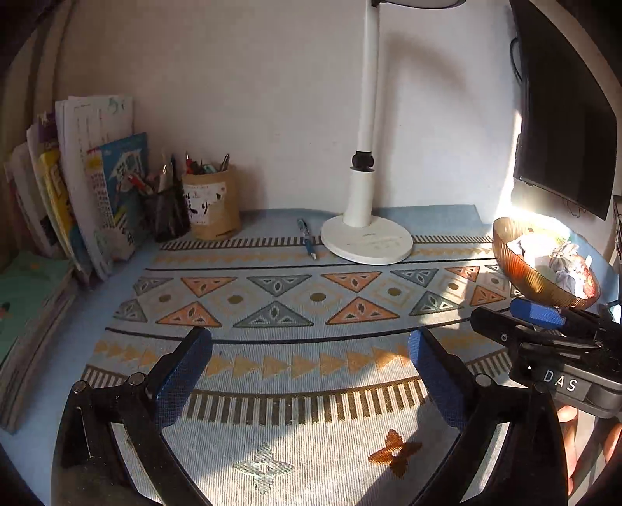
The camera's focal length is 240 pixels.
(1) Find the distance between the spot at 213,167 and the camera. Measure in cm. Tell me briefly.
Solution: It's about 36.4 centimeters away.
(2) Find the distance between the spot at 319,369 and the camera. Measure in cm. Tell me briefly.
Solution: It's about 20.3 centimeters away.
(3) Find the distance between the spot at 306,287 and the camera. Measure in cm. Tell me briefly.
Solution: It's about 30.3 centimeters away.
